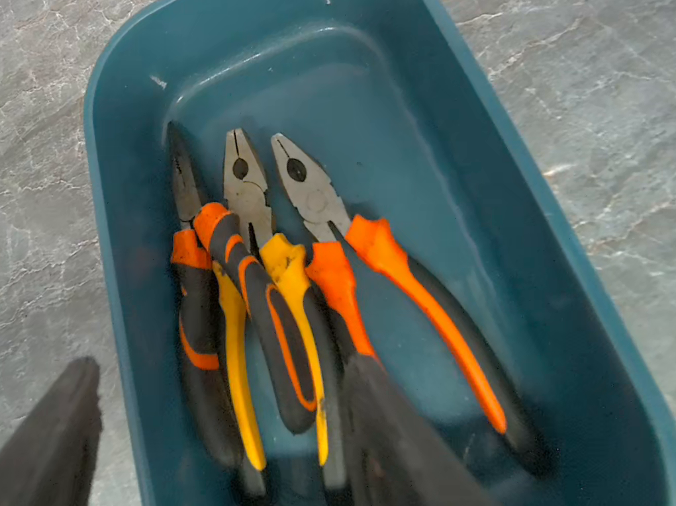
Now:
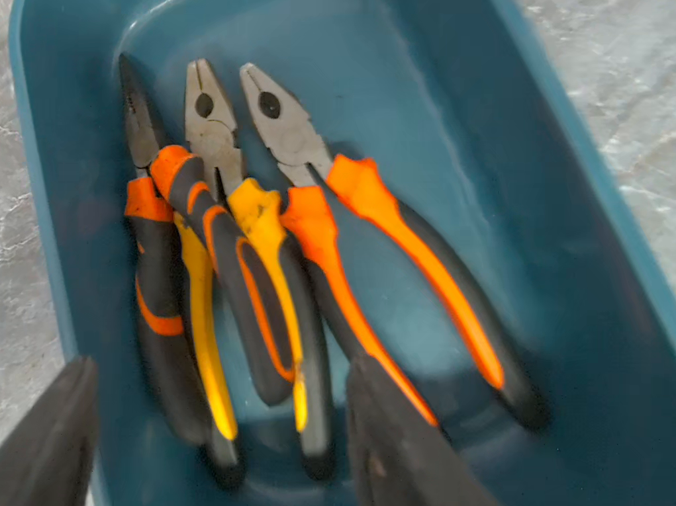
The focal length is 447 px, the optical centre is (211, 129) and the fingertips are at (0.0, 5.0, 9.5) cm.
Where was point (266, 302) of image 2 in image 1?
[291, 342]
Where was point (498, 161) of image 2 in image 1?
[497, 226]
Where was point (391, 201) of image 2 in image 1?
[403, 257]
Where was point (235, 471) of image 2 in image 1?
[263, 501]
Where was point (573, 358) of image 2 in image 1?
[568, 406]
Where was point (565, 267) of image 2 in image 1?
[552, 321]
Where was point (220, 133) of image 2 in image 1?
[253, 193]
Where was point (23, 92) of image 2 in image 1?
[94, 155]
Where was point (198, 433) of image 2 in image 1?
[231, 459]
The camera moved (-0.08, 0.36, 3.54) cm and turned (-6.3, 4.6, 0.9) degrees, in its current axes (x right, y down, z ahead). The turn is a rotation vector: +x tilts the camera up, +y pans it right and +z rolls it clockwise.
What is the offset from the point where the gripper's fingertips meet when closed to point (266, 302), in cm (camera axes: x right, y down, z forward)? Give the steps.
In image 1: (291, 342)
Lens distortion: small, but non-square pixels can throw off triangulation
Depth by eye: about 16.2 cm
Right of the camera: about 2.0 cm
Down from the camera: about 5.9 cm
From the fingertips = (right, down, depth) - fingertips = (2.0, 5.9, 16.2) - (0.0, 5.0, 9.5) = (2.0, 0.9, 6.7) cm
Between the fingers? no
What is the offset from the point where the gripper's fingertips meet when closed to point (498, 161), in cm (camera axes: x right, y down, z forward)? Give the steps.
In image 1: (497, 226)
Lens distortion: small
With the camera's turn undone = (497, 226) rotated by (6.3, -4.6, -0.9) degrees = (446, 168)
Disparity in x = 446 - 498 = -52 px
Pixels from centre = 446 - 211 = 235 px
Depth = (focal length * move right - pixels from centre * move ahead) / disparity = (447 * (-0.08) - 235 * 3.54) / (-52) = (-35.76 - 831.9) / (-52) = -867.66 / (-52) = 16.7 cm
Right of the camera = (x - centre x) * depth / focal length = (498 - 211) * 16.7 / 447 = 10.7 cm
Down from the camera = (y - centre y) * depth / focal length = (161 - 129) * 16.7 / 447 = 1.2 cm
From the fingertips = (right, down, depth) - fingertips = (10.7, 1.2, 16.7) - (0.0, 5.0, 9.5) = (10.7, -3.8, 7.2) cm
Between the fingers? no
